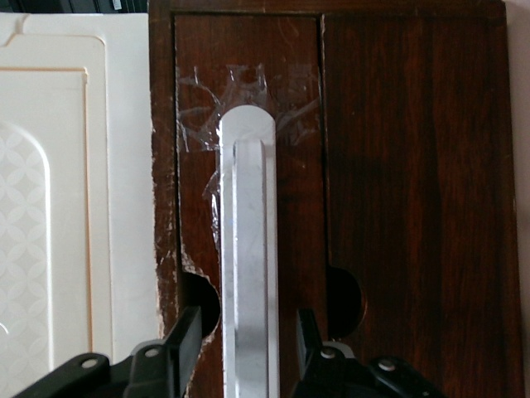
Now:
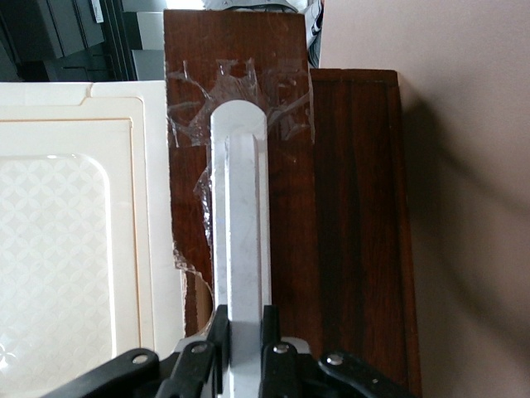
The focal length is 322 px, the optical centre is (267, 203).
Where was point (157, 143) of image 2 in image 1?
[126, 109]
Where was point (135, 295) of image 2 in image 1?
[87, 342]
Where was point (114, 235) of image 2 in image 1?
[57, 250]
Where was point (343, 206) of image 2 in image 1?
[414, 214]
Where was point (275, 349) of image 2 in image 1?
on the gripper
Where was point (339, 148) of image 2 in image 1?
[411, 122]
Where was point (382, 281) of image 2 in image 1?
[472, 334]
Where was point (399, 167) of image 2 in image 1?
[505, 153]
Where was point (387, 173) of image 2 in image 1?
[486, 163]
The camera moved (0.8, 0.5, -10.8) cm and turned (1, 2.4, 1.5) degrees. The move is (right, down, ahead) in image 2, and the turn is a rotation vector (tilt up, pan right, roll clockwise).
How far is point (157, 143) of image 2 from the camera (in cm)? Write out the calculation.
Same point in image 1: (126, 109)
Lens distortion: small
Without the rotation = (126, 109) rotated by (-1, -2.4, -1.5) degrees = (108, 117)
Disparity in x = 108 - 157 = -49 px
Pixels from centre = 108 - 267 = -159 px
Depth = (focal length * move right - pixels from centre * move ahead) / disparity = (322 * 0.8 - (-159) * (-10.8)) / (-49) = (257.6 - 1717.2) / (-49) = -1459.6 / (-49) = 29.8 cm
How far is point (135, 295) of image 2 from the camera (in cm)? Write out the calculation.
Same point in image 1: (87, 342)
Lens distortion: small
Without the rotation = (87, 342) rotated by (-1, -2.4, -1.5) degrees = (71, 357)
Disparity in x = 71 - 135 = -64 px
Pixels from centre = 71 - 267 = -196 px
Depth = (focal length * move right - pixels from centre * move ahead) / disparity = (322 * 0.8 - (-196) * (-10.8)) / (-64) = (257.6 - 2116.8) / (-64) = -1859.2 / (-64) = 29.1 cm
